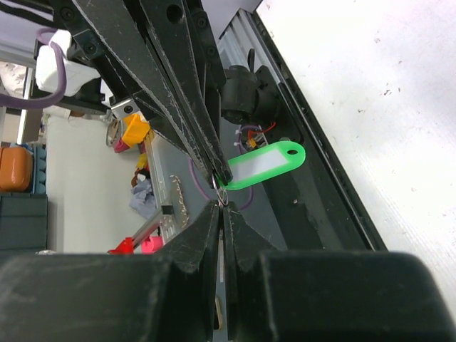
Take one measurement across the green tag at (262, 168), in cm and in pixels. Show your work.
True span ≈ 1.7 cm
Endpoints: (256, 150), (267, 179)
Span in pixels = √((267 − 256)² + (179 − 150)²) = 31 px
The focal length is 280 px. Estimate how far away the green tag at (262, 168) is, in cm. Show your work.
Distance = focal length × true span / span in pixels = 280 × 1.7 / 31 = 15.4 cm
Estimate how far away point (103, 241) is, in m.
2.228
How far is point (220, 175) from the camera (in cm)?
13.5
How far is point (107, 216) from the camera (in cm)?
237.9
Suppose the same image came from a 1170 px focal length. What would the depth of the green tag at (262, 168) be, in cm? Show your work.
Distance = focal length × true span / span in pixels = 1170 × 1.7 / 31 = 64.2 cm
